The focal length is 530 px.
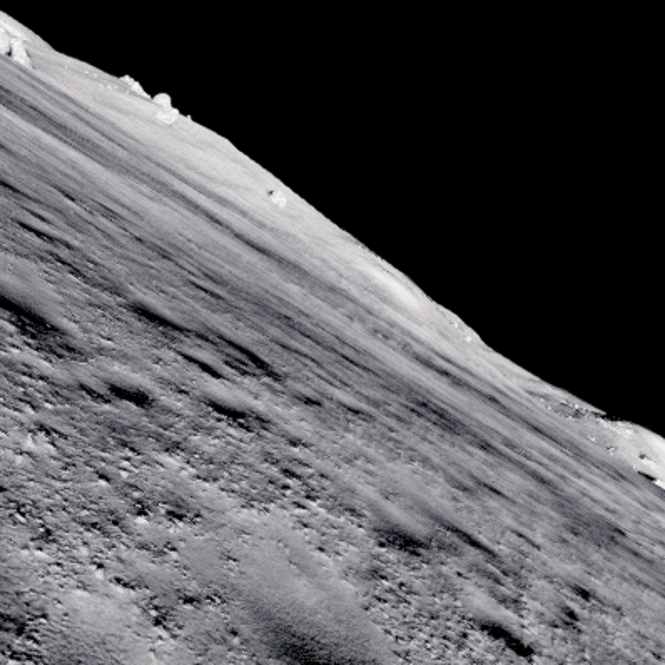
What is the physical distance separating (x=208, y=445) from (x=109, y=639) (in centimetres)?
237

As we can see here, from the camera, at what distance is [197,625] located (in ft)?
8.81

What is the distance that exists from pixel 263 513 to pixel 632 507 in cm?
2877

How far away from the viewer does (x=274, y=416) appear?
646 centimetres

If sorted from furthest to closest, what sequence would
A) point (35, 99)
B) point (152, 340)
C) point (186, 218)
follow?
point (35, 99) > point (186, 218) > point (152, 340)

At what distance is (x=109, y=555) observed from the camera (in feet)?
8.83

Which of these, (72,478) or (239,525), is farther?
(239,525)

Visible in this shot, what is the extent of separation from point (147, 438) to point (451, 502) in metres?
5.35

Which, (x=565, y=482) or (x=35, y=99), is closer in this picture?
(x=565, y=482)

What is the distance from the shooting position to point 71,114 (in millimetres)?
43592

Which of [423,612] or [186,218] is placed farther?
[186,218]

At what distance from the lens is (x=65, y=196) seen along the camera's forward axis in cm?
1087

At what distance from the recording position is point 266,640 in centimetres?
293

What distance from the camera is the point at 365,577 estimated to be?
430cm

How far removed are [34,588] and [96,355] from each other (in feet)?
9.43

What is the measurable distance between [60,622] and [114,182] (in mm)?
19277

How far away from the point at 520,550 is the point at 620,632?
1415mm

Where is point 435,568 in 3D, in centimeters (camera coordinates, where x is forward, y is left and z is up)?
(538, -96, -229)

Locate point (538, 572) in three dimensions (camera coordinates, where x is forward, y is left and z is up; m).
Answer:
(7.59, -2.70, -3.20)

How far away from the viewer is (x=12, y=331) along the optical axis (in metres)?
4.15

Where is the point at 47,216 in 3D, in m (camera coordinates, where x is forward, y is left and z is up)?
(8.33, 4.73, 1.92)

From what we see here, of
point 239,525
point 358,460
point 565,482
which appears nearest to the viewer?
point 239,525

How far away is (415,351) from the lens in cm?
3637
